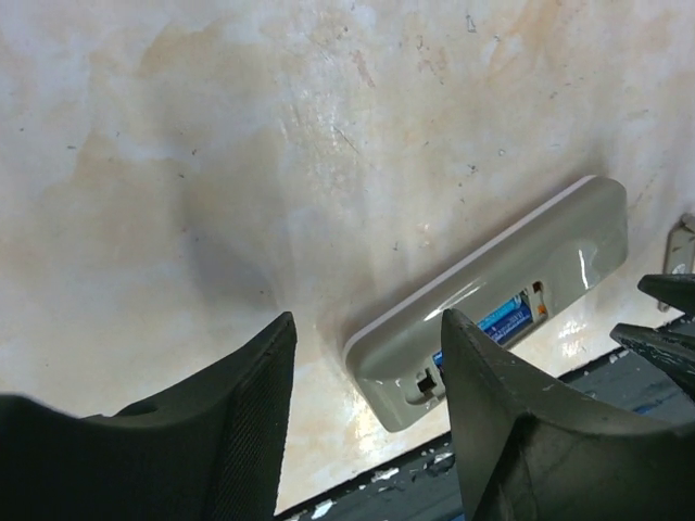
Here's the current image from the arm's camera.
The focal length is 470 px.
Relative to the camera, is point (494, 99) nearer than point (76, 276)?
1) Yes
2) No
2
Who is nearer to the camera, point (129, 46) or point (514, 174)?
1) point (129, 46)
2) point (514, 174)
1
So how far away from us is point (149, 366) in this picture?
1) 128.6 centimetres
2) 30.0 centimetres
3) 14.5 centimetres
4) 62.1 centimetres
3
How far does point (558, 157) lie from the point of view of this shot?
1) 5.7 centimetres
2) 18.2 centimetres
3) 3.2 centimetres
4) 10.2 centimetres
2
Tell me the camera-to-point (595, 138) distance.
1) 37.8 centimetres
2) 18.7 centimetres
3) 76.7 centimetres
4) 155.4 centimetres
2
